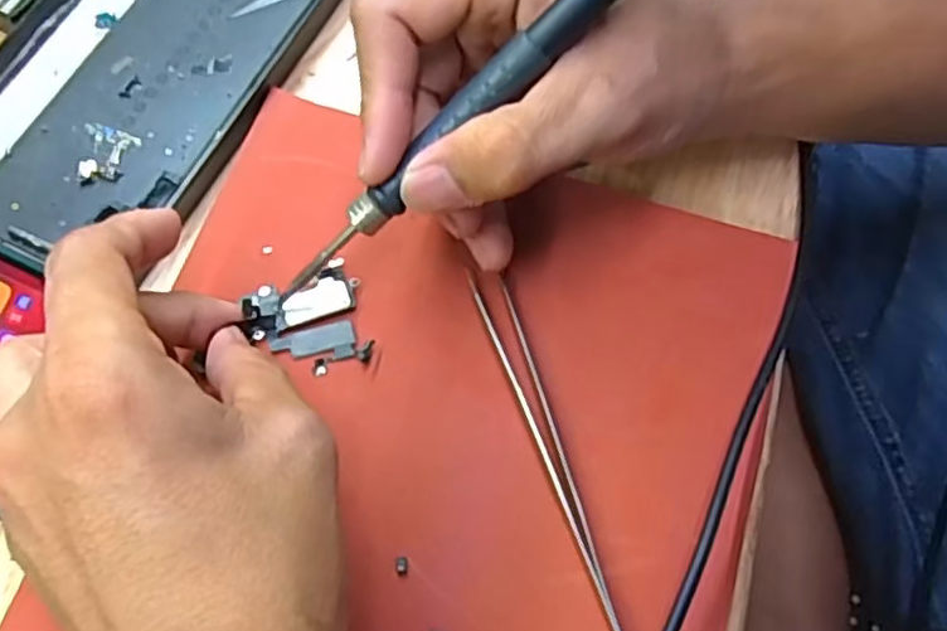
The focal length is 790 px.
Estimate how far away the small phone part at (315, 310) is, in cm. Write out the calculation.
Opposite edges: (242, 328), (357, 298)
Real size ≈ 3.9 cm
Size in pixels = √((357 - 242)² + (328 - 298)²) = 119 px
Distance from the camera = focal length · real size / size in pixels = 790 · 3.9 / 119 = 25.9 cm
